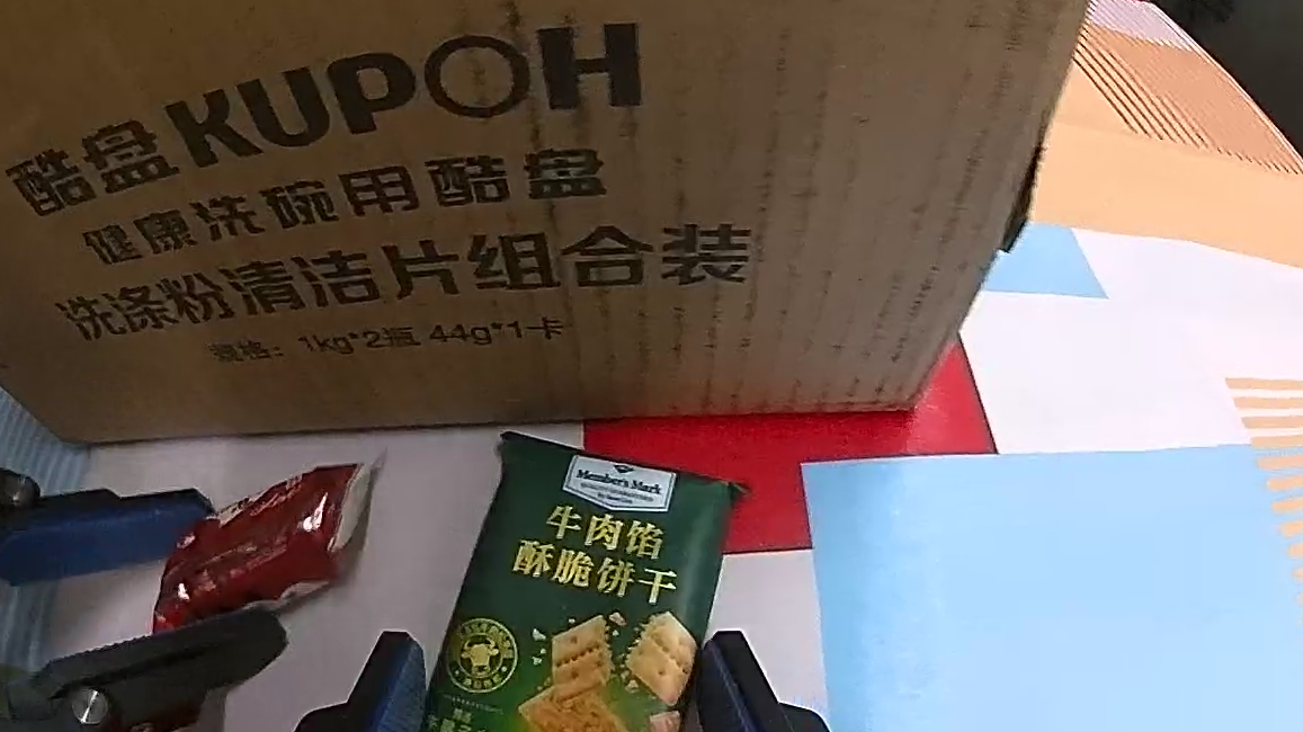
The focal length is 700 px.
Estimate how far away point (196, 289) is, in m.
0.110
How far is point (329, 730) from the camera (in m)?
0.088
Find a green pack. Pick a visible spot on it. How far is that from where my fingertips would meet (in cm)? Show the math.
Where the fingertips would meet: pixel (566, 652), depth ≈ 12.9 cm
Green pack: pixel (579, 623), depth ≈ 12.2 cm
Forward = object depth - fingertip depth = 12.2 - 12.9 = -0.7 cm
Right of the fingertips ≈ 0.2 cm
Down from the fingertips ≈ -0.8 cm
Straight-line distance = sqrt(forward^2 + right^2 + down^2) = sqrt((-0.7)^2 + 0.2^2 + (-0.8)^2) = 1.1 cm
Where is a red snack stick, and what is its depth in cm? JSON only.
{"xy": [271, 547], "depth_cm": 13.1}
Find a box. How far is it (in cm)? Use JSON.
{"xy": [347, 54], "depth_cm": 7.1}
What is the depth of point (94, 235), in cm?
9.6
